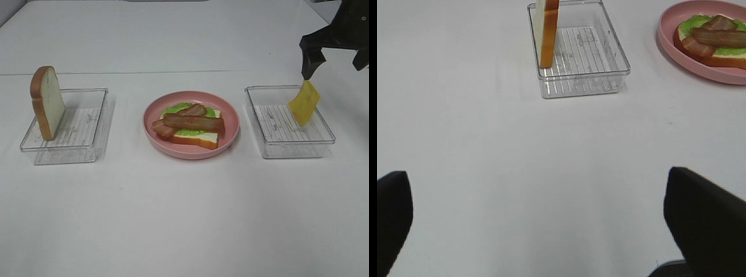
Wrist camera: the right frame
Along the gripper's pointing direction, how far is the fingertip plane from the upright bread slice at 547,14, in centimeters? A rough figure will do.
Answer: 37 centimeters.
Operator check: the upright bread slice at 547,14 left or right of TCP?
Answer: Right.
